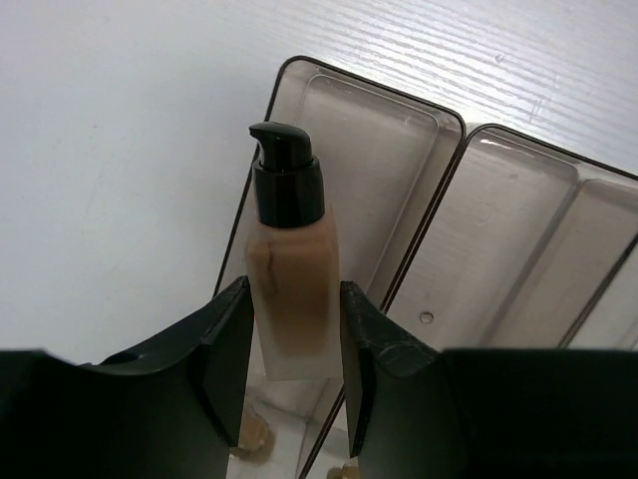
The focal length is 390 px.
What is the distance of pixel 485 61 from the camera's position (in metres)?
0.19

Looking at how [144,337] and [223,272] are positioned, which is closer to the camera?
[223,272]

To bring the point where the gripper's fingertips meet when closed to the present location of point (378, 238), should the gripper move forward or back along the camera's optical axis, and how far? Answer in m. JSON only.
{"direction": "forward", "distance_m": 0.080}

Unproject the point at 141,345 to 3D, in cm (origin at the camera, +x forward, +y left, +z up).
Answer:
(8.5, 3.7, -2.2)

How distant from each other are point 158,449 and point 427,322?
204 millimetres

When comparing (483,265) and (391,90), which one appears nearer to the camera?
(391,90)

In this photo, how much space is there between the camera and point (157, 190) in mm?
243

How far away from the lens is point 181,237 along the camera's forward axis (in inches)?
9.88

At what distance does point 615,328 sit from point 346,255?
0.16m

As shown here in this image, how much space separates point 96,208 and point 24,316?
0.12m

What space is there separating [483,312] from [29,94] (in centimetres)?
30.7

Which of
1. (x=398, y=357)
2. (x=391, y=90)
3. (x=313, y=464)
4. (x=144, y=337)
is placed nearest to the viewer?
(x=398, y=357)

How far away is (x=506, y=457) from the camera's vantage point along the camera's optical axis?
29 millimetres

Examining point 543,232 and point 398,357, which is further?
point 543,232

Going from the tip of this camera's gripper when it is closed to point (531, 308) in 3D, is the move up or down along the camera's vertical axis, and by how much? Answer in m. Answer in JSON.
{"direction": "down", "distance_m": 0.022}

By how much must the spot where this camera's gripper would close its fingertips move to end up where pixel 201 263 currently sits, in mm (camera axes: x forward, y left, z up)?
(105, 66, 3)

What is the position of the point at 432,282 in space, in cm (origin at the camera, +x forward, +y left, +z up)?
(23.3, -7.2, -2.4)

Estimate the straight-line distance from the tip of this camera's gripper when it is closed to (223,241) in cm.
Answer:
11.1

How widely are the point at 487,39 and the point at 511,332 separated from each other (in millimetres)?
165

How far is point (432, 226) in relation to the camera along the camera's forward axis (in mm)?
223

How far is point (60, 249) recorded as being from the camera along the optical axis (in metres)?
0.27

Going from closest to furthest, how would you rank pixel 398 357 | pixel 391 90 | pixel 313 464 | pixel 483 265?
pixel 398 357 → pixel 391 90 → pixel 483 265 → pixel 313 464

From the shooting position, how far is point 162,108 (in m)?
0.23

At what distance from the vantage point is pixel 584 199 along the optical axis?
20.6 centimetres

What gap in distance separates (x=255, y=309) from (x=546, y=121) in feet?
0.57

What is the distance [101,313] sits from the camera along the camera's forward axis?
281mm

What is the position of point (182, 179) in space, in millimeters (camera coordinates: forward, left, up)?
(239, 78, 39)
